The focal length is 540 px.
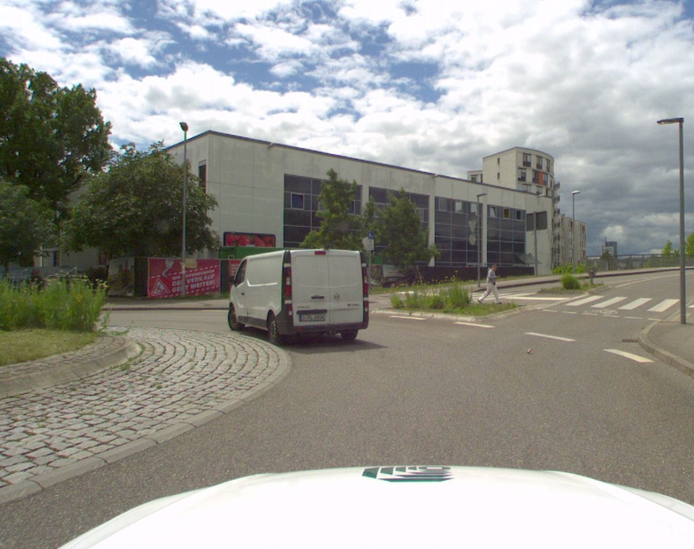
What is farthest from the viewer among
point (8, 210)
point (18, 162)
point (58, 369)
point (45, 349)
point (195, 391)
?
point (18, 162)

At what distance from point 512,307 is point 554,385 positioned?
10.9m

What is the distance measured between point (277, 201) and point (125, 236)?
13.1 m

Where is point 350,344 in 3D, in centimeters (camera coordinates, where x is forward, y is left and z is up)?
(1080, -11, -137)

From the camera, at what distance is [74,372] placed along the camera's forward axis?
7363 millimetres

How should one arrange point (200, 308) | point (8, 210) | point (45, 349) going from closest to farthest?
point (45, 349) → point (200, 308) → point (8, 210)

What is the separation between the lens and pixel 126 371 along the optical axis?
793 cm

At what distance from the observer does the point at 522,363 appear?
842 centimetres

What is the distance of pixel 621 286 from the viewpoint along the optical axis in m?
25.4

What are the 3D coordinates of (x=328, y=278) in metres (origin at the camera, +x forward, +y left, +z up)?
(10.69, 0.31, -0.06)

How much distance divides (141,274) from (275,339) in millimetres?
17768

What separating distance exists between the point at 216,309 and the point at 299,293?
12.2 meters

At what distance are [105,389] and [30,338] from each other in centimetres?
385

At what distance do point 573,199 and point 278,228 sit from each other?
2176 centimetres

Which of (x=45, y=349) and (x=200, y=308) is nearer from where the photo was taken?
(x=45, y=349)

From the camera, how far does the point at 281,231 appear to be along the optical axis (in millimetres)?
38658

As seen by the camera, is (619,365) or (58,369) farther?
(619,365)

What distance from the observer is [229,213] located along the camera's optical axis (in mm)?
36247

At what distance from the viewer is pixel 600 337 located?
11135 millimetres

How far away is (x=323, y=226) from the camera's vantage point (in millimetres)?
33969

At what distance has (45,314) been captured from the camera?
1161 centimetres

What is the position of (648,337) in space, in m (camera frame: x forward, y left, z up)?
(10.20, -6.00, -1.23)

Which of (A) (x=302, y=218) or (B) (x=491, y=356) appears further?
(A) (x=302, y=218)
